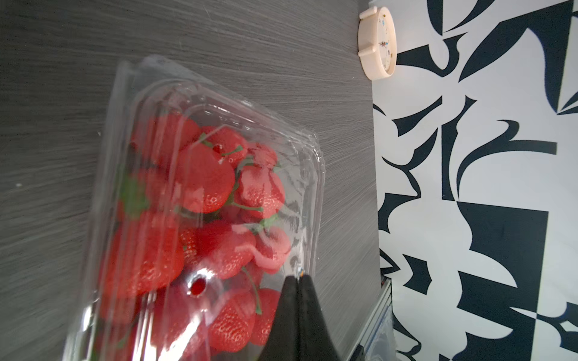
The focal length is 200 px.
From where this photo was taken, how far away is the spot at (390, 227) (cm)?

59.1 centimetres.

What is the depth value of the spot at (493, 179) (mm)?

420 millimetres.

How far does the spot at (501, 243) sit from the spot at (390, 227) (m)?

0.228 metres.

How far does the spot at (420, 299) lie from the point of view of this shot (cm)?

57.7 centimetres.

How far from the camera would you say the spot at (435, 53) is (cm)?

44.2 centimetres.

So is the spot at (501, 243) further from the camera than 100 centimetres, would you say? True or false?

False.

